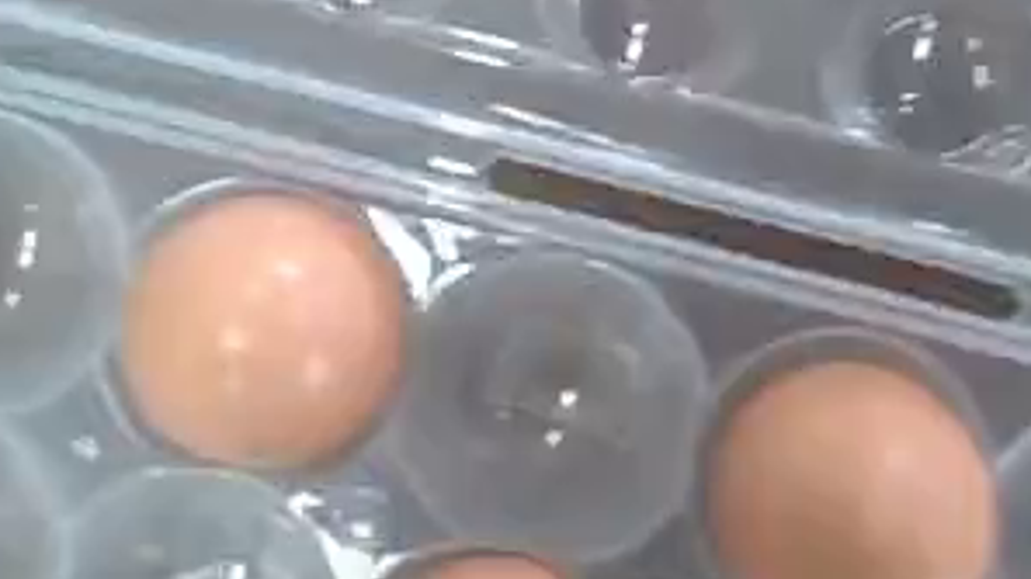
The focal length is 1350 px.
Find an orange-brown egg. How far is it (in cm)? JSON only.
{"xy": [265, 313], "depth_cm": 19.0}
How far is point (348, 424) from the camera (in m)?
0.20
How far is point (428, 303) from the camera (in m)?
0.21
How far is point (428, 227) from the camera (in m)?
0.21
